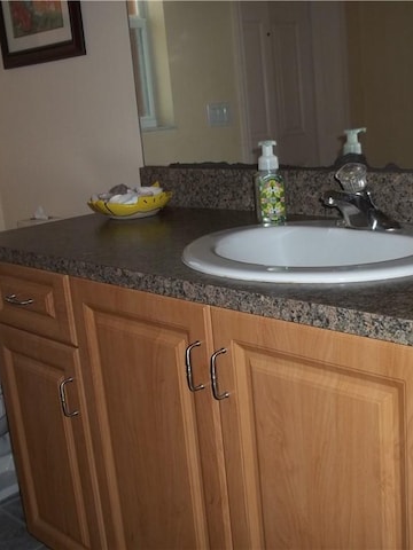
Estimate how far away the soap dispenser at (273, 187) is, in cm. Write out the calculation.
Edges: (265, 140), (273, 224)
True span ≈ 18.5 cm
Span in the image = √((273 − 265)² + (224 − 140)²) = 84 px
Focal length ≈ 680 px
Depth = focal length × true span / span in the image = 680 × 18.5 / 84 = 149.8 cm
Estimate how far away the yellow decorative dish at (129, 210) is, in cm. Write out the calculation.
Edges: (88, 206), (171, 197)
True span ≈ 21.9 cm
Span in the image = √((171 − 88)² + (206 − 197)²) = 83 px
Depth = focal length × true span / span in the image = 680 × 21.9 / 83 = 179.4 cm
